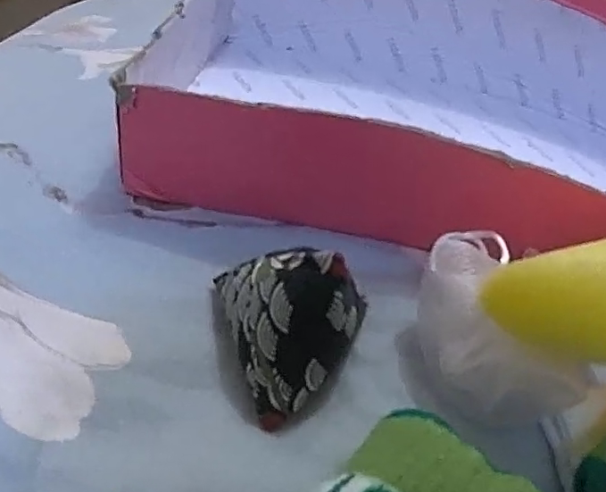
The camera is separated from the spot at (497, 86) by 318mm.
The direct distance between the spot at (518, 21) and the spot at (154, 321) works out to 262mm.
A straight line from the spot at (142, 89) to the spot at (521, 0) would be 223mm long.
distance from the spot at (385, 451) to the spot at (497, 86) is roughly 280mm
